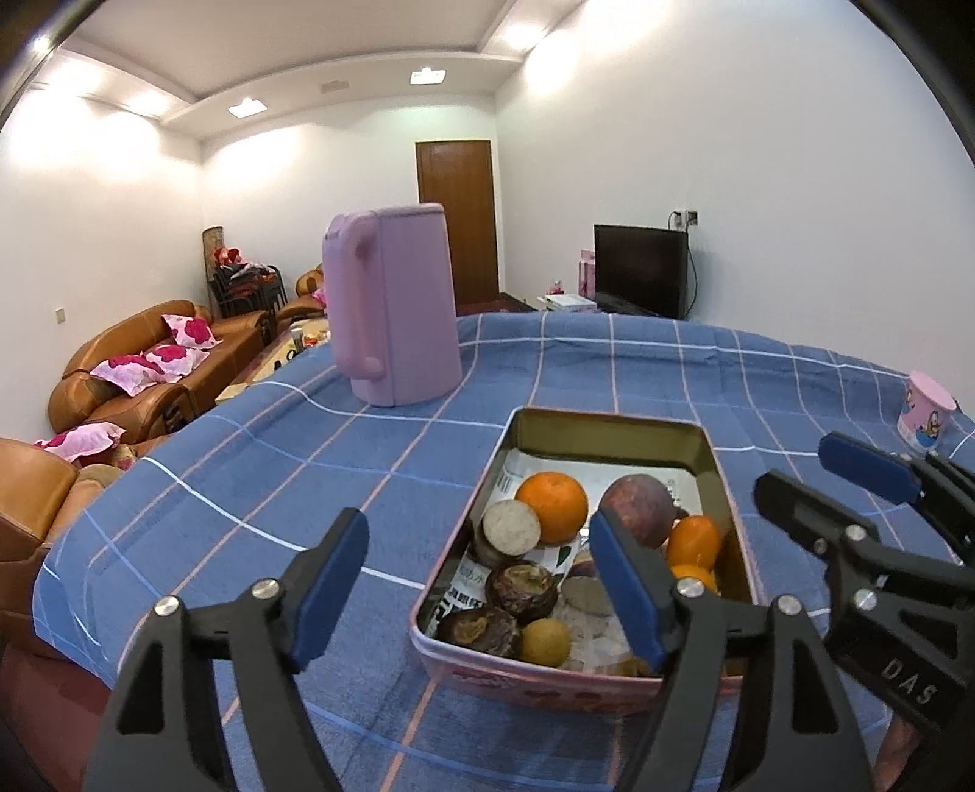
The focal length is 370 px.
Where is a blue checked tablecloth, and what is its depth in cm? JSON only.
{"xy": [305, 463], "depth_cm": 30.6}
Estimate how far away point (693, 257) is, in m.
1.428
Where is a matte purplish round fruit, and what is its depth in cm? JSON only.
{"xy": [637, 509], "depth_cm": 18.2}
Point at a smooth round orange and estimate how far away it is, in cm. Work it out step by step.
Pixel: (553, 505)
Edges: (536, 472), (575, 536)
Apparent span = sqrt((575 - 536)^2 + (536 - 472)^2) = 75 px
Physical span ≈ 4.5 cm
Depth = focal length * physical span / apparent span = 370 * 4.5 / 75 = 22.2 cm
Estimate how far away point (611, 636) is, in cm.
15.7
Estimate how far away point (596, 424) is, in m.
0.274
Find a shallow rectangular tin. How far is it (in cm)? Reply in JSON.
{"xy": [610, 420], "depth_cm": 26.8}
